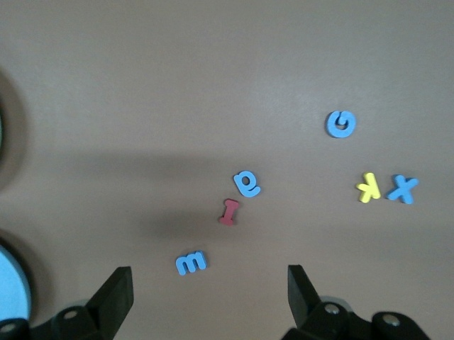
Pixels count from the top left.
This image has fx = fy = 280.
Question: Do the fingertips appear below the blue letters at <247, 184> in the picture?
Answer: yes

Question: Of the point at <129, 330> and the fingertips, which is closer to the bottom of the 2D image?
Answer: the point at <129, 330>

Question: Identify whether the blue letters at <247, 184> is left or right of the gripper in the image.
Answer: right

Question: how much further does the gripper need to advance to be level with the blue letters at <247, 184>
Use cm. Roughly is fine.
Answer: 17 cm

